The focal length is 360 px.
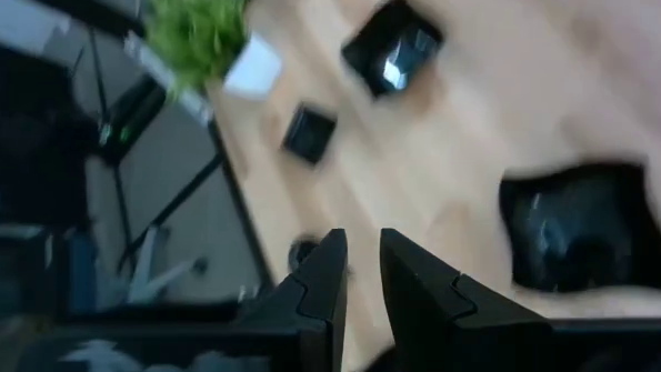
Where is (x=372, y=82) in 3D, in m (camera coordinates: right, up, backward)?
(0.041, 0.101, -0.351)

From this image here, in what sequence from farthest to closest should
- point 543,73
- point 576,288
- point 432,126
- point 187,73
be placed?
point 187,73 → point 432,126 → point 543,73 → point 576,288

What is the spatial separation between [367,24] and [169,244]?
188.4 cm

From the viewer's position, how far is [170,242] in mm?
1942

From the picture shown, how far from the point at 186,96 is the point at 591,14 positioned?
1.608ft

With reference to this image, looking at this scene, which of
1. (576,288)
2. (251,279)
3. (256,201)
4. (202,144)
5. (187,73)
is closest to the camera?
(576,288)

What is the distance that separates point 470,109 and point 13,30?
4112 mm

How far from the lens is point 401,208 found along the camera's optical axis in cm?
34.2

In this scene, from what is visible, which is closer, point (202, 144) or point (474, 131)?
point (474, 131)

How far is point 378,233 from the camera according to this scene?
352 millimetres

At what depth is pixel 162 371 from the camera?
33mm

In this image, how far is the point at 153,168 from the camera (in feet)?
7.139

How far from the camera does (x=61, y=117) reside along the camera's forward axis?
0.599m

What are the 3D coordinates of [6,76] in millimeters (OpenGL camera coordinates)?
(-2415, 819, -2699)

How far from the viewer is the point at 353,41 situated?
0.367m

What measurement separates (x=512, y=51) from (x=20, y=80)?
11.755 ft

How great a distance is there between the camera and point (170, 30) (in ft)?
1.194

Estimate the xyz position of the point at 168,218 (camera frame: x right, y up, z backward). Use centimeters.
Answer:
(-89.2, -17.7, -199.5)

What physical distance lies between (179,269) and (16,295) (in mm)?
616

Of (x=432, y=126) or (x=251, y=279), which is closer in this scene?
(x=432, y=126)

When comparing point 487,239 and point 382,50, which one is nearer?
point 487,239

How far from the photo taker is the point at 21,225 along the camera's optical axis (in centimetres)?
152.0

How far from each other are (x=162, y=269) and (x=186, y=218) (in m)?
0.313
